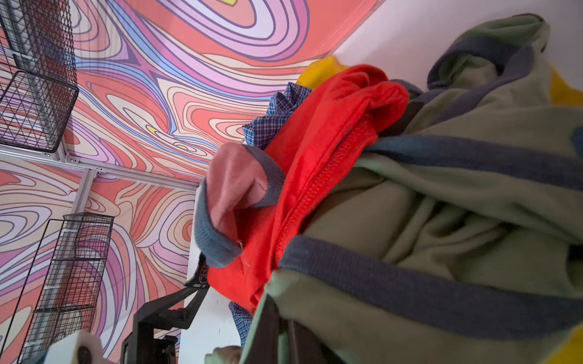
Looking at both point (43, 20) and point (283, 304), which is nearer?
point (283, 304)

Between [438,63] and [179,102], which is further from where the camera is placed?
[179,102]

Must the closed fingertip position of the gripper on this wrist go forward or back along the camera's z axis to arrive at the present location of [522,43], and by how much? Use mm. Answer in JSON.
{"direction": "forward", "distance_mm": 57}

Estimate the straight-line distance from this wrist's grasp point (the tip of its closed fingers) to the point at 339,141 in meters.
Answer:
0.077

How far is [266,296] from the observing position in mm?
83

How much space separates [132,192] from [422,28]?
98.3 cm

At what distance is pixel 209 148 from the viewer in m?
0.721

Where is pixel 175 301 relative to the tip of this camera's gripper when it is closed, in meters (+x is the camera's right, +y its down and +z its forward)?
(-0.125, 0.085, 0.151)

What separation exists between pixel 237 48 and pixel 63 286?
2.681 feet

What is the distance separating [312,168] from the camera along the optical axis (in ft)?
0.347

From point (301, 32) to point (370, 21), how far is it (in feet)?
0.399

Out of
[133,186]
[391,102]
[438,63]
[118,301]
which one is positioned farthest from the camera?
[133,186]

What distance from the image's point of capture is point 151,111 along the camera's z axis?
561mm

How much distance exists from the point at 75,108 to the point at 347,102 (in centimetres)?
74.2

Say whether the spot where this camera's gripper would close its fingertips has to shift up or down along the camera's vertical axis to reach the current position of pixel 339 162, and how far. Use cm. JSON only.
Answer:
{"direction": "up", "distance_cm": 5.9}

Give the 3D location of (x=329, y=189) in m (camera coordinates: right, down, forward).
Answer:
(0.026, 0.004, 0.106)

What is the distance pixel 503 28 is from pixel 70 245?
1.014 meters

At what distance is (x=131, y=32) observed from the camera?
1.266 feet

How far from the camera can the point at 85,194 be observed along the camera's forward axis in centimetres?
71.2

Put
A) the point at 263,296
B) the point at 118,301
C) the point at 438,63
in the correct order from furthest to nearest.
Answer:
the point at 118,301 > the point at 438,63 > the point at 263,296

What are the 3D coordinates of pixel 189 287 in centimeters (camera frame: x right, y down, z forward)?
(-11.0, 12.2, 24.8)

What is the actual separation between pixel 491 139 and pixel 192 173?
92.1cm

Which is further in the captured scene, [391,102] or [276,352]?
[391,102]

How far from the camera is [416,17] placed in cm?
26.9

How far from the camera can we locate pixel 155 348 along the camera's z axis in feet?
0.750

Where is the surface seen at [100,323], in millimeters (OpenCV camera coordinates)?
(-575, 429, 651)

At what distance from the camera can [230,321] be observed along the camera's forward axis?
478mm
